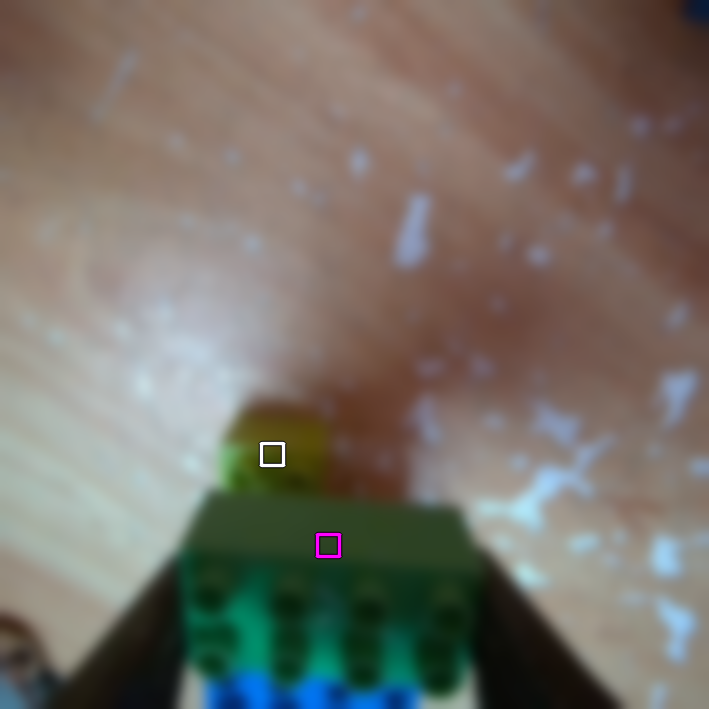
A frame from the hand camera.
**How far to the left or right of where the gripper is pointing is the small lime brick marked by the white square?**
1.9 cm to the left

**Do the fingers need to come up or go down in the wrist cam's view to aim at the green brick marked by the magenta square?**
up

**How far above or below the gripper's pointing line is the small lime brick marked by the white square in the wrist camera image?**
0.8 cm up

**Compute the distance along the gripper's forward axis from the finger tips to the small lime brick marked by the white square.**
roughly 3.1 cm

